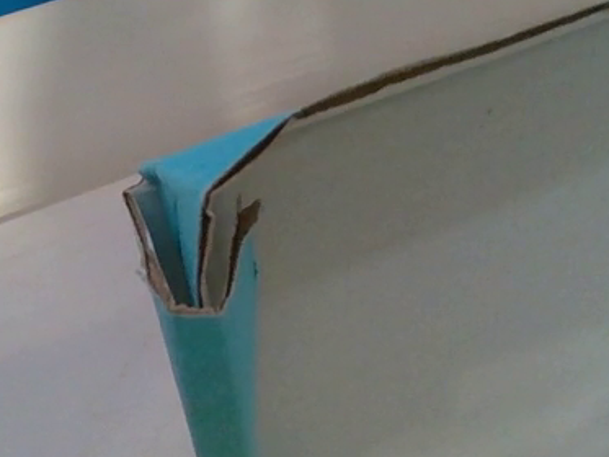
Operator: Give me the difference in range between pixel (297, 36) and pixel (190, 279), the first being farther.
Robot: It's 455 mm farther away.
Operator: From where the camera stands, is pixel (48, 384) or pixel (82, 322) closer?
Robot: Going with pixel (48, 384).
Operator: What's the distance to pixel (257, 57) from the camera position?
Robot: Close to 507 mm.
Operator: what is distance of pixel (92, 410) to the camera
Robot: I'd say 241 mm.
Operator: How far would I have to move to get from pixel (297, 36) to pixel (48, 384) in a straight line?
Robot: Just about 348 mm.
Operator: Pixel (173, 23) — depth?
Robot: Close to 473 mm.
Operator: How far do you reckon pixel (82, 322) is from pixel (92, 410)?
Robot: That's roughly 70 mm.
